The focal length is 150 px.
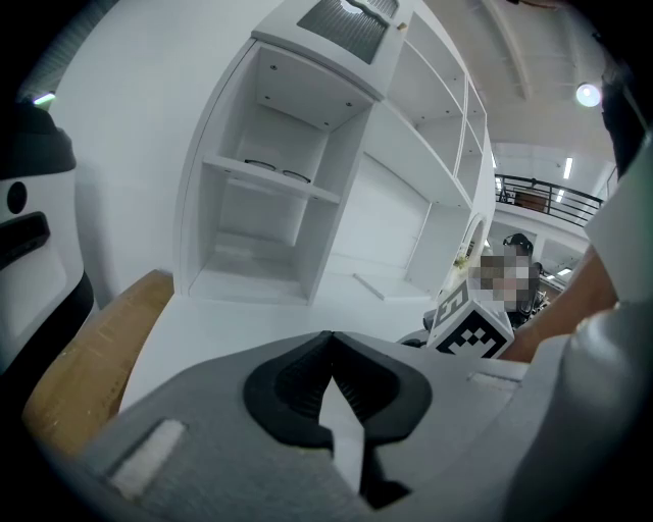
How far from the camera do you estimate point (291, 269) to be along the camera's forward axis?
495mm

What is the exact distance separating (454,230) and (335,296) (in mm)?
709

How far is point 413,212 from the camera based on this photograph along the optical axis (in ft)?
2.48

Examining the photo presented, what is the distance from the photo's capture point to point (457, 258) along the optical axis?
111.9 cm

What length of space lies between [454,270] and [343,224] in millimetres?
1217

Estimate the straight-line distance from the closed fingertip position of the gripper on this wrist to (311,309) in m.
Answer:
0.26

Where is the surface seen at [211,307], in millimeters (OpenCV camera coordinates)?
(-217, 94, 239)

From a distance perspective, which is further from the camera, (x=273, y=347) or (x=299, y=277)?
(x=299, y=277)

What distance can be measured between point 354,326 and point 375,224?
1.587 ft

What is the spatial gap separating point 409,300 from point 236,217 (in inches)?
29.04

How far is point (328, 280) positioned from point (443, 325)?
447mm

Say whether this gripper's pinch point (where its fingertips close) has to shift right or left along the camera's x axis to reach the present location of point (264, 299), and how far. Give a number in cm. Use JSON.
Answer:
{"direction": "left", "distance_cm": 14.5}

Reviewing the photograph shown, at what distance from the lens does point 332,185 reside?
34.8cm

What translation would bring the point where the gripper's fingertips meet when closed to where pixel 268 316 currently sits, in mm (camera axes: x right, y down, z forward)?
(-125, 64, 171)

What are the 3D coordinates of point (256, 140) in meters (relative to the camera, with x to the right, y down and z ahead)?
(-0.219, -0.357, 0.380)

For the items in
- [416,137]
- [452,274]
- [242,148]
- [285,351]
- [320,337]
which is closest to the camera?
[285,351]

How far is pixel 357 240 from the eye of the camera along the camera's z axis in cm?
66.2

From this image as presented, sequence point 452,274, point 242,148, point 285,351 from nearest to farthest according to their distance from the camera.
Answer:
point 285,351 < point 242,148 < point 452,274

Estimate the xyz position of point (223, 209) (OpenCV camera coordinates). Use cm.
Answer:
(-32.6, -14.8, 41.7)

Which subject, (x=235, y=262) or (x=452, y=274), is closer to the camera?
(x=235, y=262)

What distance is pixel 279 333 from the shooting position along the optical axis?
0.814 feet

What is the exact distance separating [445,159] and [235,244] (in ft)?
2.72

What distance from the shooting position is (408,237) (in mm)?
801

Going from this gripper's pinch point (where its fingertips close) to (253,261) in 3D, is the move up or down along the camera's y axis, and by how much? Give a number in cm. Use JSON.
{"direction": "up", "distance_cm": 3.9}

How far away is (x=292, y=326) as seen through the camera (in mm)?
276

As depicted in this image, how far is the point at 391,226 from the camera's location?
718 mm

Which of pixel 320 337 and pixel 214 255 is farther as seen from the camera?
pixel 214 255
